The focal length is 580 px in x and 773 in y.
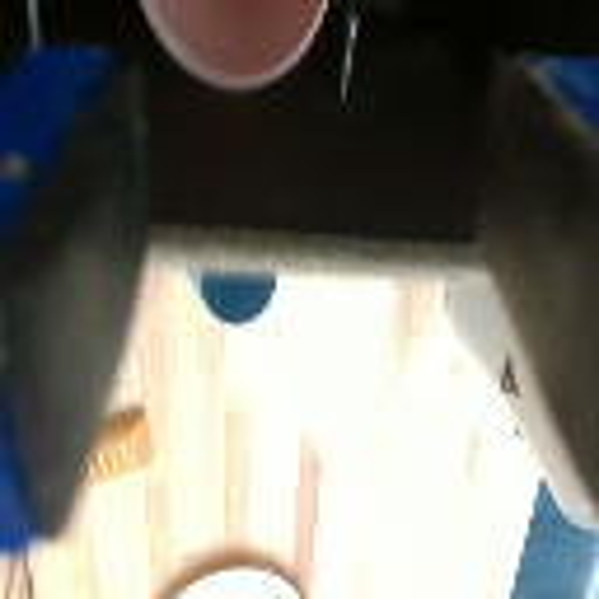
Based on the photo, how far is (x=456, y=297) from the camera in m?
0.709

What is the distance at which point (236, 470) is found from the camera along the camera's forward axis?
776 millimetres

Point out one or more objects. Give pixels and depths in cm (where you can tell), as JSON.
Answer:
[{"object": "dark cabinet", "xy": [353, 166]}, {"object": "blue mug", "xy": [236, 297], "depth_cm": 59.2}, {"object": "pink cup", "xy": [231, 30]}, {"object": "patterned plate", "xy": [231, 577], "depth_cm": 84.9}, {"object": "small yellow block", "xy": [114, 446], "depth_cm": 71.6}]

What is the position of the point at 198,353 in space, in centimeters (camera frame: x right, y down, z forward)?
(-12.2, 5.0, 69.3)

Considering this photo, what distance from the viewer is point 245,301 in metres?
0.587

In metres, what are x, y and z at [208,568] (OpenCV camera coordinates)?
(-0.133, 0.293, 0.840)

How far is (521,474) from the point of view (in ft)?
2.876

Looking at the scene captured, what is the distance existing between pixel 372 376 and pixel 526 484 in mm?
313

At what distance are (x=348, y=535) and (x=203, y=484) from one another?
0.234m

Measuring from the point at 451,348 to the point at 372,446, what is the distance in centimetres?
15.1

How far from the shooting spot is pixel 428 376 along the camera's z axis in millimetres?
772

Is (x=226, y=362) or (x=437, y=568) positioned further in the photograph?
(x=437, y=568)

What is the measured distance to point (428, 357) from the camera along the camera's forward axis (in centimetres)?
75.9

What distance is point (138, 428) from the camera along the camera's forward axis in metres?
0.713

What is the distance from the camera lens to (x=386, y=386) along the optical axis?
76.5 centimetres

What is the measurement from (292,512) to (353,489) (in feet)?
0.296

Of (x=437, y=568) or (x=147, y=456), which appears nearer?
(x=147, y=456)
